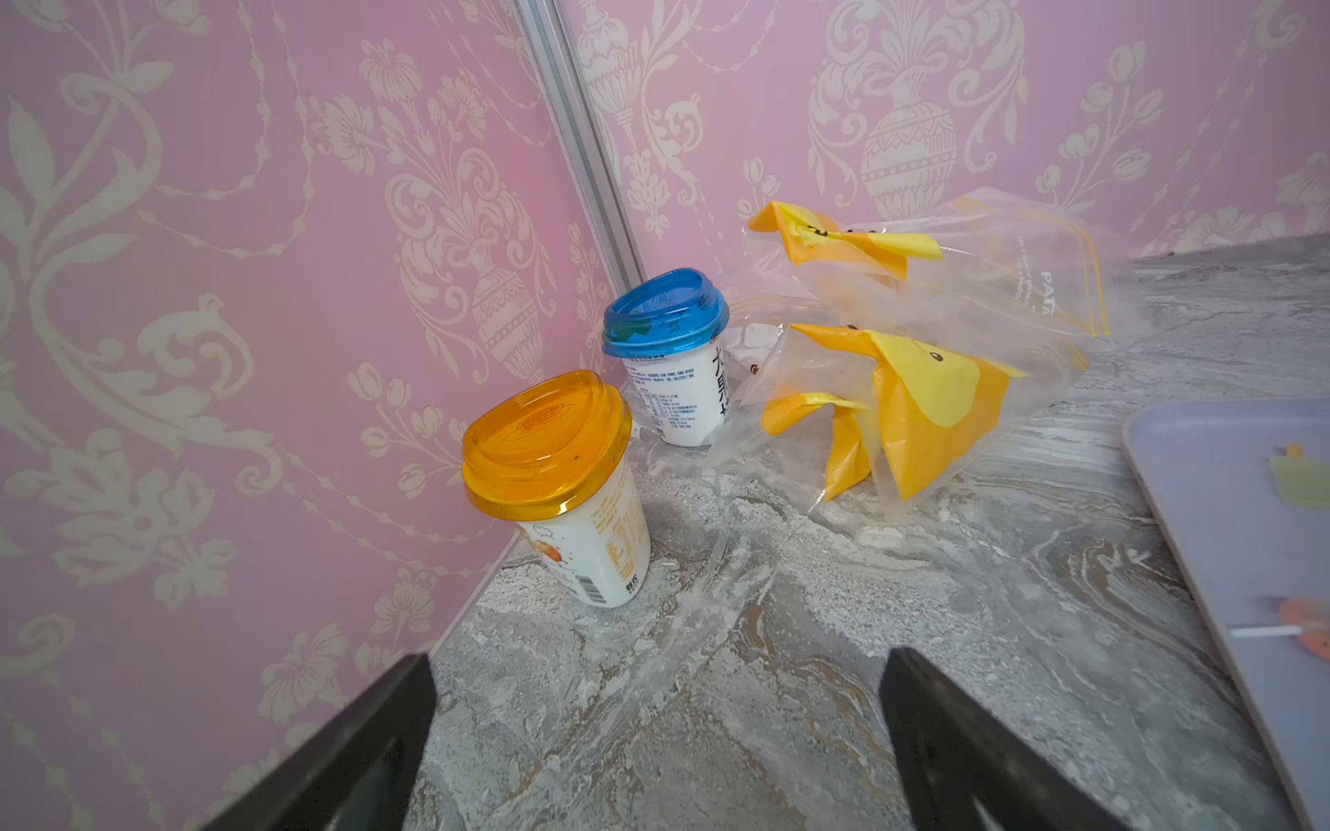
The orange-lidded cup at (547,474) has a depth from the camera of 0.217 meters.
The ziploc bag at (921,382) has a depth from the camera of 0.235 meters.
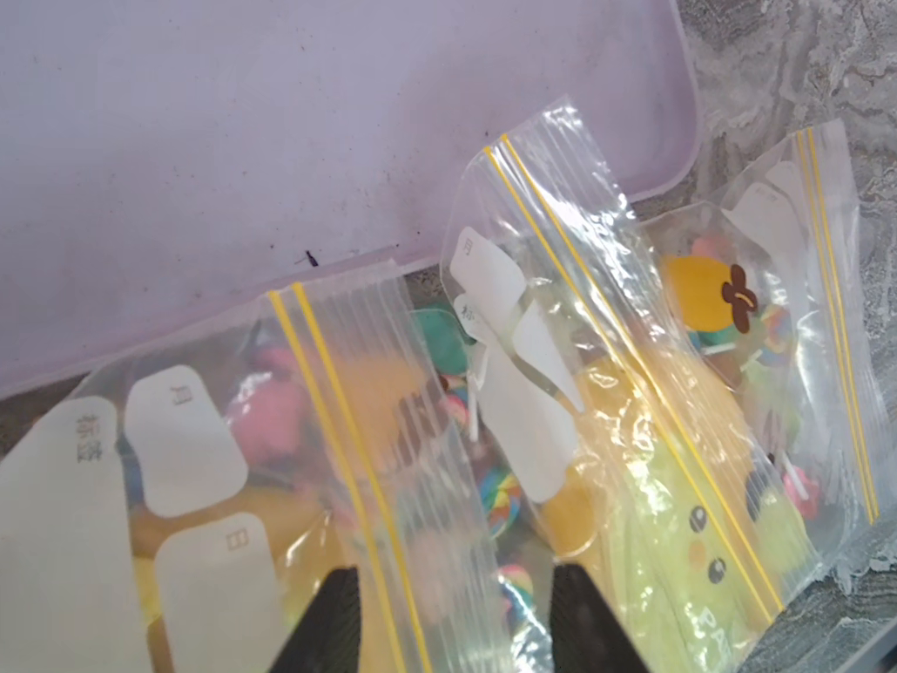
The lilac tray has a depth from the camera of 0.170 meters.
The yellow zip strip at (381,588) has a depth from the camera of 0.122 meters.
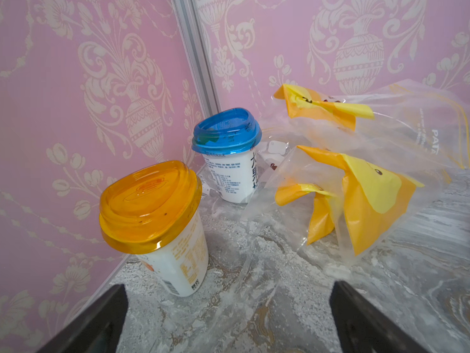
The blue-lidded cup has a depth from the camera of 0.263 meters.
